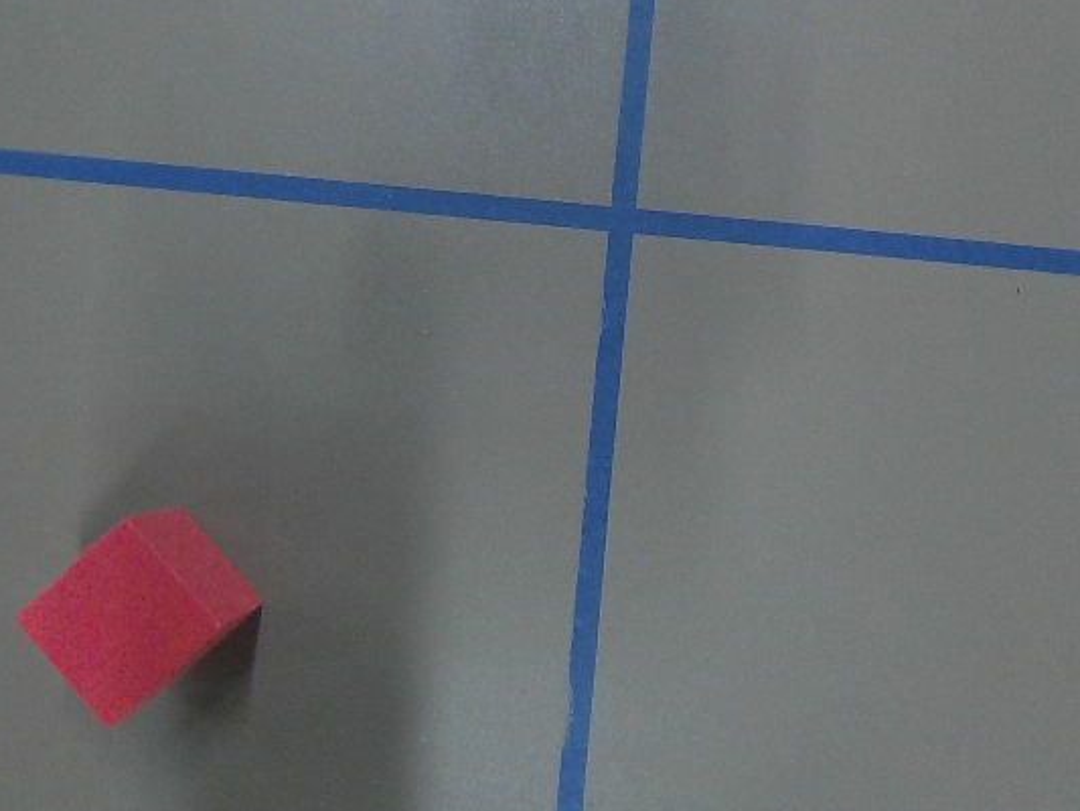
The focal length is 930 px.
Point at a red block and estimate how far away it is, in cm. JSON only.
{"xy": [155, 595], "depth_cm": 31.0}
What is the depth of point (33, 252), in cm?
37.1
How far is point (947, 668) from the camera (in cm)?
36.9
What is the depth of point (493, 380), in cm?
37.2
